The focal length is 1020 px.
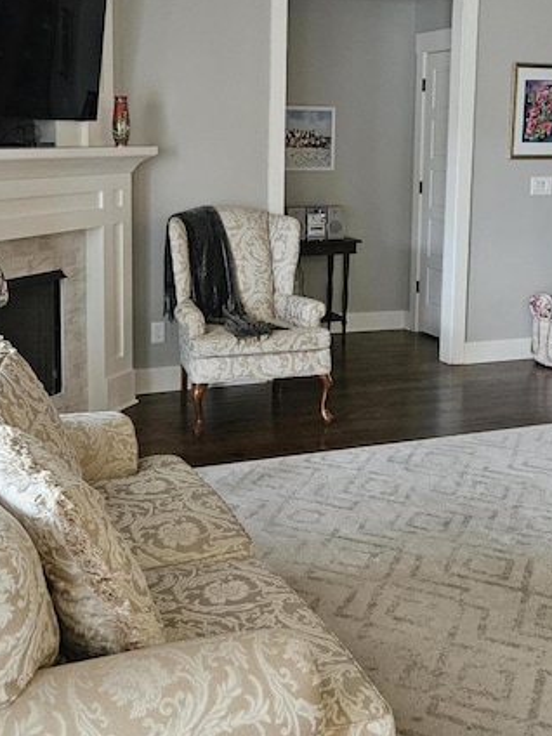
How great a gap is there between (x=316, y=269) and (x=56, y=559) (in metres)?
5.58

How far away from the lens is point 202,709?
5.53ft

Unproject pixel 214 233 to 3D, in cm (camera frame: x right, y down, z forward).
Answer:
(-33, -72, 540)

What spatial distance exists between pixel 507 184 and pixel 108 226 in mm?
2730

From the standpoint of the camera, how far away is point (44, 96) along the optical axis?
453 centimetres

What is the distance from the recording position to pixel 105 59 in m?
5.12

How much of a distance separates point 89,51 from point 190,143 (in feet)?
2.86

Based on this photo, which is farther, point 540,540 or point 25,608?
point 540,540

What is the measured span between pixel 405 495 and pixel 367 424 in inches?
40.1

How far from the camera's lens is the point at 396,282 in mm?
7543

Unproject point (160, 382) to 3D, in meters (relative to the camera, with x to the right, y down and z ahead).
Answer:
(-0.64, 0.08, 5.77)

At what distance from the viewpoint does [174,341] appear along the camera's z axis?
576 centimetres

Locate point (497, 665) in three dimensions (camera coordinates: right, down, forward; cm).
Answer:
(64, 85, 296)

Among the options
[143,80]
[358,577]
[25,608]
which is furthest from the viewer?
[143,80]

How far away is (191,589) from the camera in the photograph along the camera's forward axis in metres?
2.35

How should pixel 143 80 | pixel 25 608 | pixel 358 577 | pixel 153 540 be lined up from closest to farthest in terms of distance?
pixel 25 608, pixel 153 540, pixel 358 577, pixel 143 80

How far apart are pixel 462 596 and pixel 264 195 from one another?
3040 millimetres

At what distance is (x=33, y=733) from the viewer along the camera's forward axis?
160 cm

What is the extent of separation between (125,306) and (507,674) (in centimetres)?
314

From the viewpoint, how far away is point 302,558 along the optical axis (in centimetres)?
365

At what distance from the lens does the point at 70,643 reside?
185 centimetres

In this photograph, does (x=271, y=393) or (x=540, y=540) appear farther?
(x=271, y=393)

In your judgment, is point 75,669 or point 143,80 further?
point 143,80
